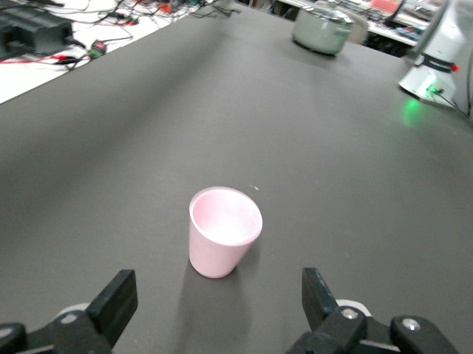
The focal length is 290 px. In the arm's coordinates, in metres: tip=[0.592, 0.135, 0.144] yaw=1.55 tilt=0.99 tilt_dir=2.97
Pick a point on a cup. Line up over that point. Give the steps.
Cup: pixel (224, 230)
Where the gripper would land: below the image
Error right in the image ≈ 0.019 m
Error up in the image ≈ 0.139 m
Image right, in the arm's axes = (cos(yaw), sin(yaw)) = (cos(1.55), sin(1.55)) = (0.021, 1.000)
Image up, in the arm's axes = (-sin(yaw), cos(yaw)) = (-1.000, 0.021)
Move = error right × image right + error up × image up = 0.019 × (0.021, 1.000) + 0.139 × (-1.000, 0.021) = (-0.139, 0.022) m
New position = tip + move = (0.592, 0.135) + (-0.139, 0.022) = (0.453, 0.157) m
Distance to move = √((-0.139)² + 0.022²) = 0.141 m
Lined up before the move (within 0.02 m)? 0.141 ≥ 0.02, so no
